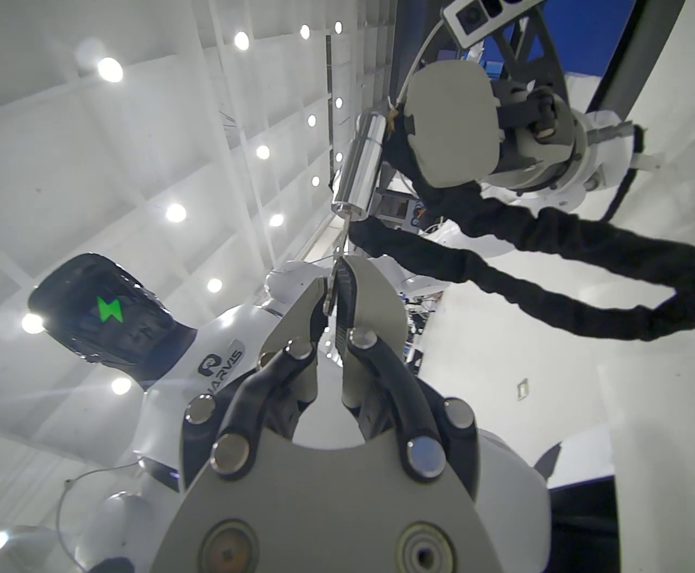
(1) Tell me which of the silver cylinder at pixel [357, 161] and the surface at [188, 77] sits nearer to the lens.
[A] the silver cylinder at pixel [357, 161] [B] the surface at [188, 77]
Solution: [A] the silver cylinder at pixel [357, 161]
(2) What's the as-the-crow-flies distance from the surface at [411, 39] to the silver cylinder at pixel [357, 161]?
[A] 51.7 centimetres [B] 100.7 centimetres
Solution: [B] 100.7 centimetres
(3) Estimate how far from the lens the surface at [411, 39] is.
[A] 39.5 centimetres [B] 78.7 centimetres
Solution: [B] 78.7 centimetres
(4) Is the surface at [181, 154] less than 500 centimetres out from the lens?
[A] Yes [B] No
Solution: [A] Yes
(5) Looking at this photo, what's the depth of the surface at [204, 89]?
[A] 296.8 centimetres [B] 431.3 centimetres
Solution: [A] 296.8 centimetres
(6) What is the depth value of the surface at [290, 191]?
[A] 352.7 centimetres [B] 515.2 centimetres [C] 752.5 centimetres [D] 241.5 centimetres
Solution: [B] 515.2 centimetres
